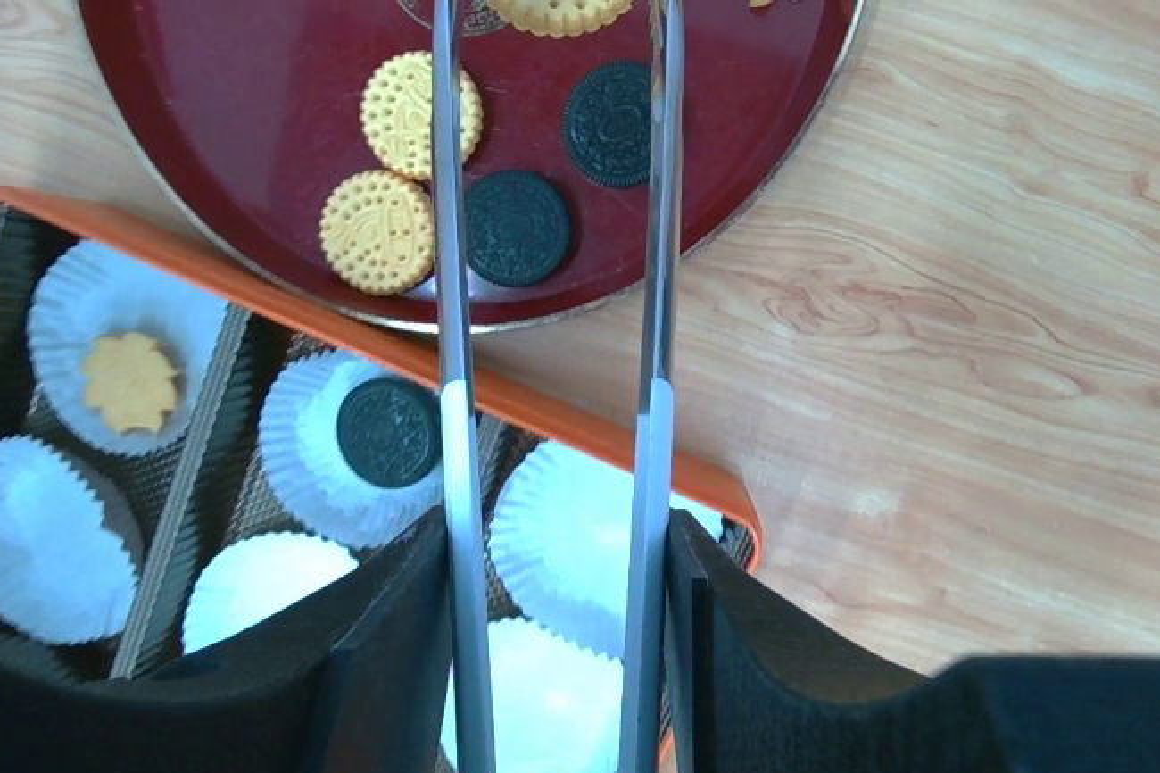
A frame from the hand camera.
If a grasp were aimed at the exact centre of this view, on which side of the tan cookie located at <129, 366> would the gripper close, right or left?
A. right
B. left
A
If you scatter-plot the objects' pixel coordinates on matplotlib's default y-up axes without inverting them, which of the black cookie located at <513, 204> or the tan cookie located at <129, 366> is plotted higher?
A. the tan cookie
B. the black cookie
A
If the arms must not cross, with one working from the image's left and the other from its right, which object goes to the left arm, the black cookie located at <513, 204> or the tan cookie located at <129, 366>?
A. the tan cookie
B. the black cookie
A
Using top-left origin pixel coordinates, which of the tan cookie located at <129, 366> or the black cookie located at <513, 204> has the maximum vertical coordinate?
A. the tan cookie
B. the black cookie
A
